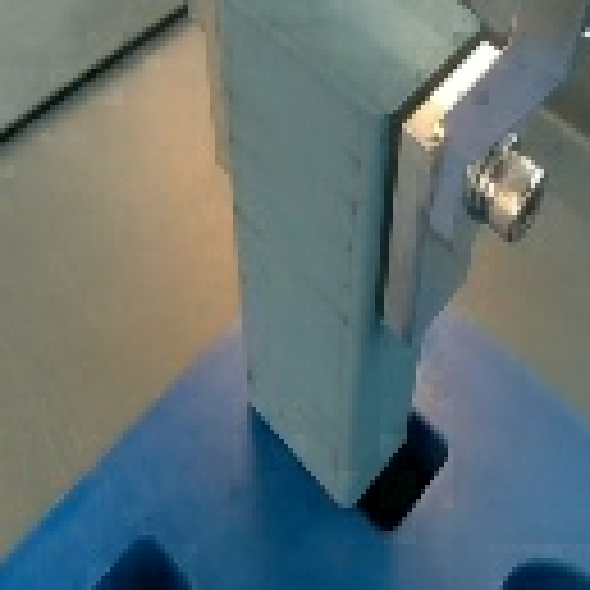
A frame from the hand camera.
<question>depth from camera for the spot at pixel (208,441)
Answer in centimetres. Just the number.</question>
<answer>19.8</answer>
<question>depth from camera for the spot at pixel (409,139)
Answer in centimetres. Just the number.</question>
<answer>10.5</answer>
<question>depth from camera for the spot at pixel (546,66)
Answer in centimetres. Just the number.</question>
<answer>10.2</answer>
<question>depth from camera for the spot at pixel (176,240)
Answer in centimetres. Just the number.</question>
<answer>30.7</answer>
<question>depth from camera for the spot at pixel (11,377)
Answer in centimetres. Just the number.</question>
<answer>27.3</answer>
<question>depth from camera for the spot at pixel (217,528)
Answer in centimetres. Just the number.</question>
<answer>18.5</answer>
